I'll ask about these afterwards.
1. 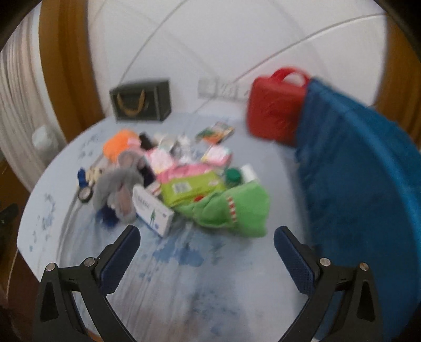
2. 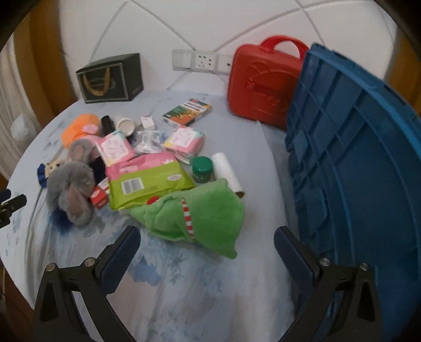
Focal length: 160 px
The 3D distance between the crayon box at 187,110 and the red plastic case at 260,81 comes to 9.1 inches.
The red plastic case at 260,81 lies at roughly 14.0 inches from the camera.
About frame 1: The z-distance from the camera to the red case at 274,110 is 17.9 inches.
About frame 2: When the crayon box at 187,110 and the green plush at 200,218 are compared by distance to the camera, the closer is the green plush.
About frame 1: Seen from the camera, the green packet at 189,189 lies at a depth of 15.1 inches.
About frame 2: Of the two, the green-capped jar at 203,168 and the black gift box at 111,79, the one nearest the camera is the green-capped jar.
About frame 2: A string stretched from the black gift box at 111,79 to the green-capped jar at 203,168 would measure 19.9 inches.
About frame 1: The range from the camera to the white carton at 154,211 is 13.3 inches.
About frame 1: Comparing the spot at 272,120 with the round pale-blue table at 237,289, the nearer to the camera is the round pale-blue table at 237,289.
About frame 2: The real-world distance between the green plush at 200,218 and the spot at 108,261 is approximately 5.7 inches.
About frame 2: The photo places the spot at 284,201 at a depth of 12.7 inches.
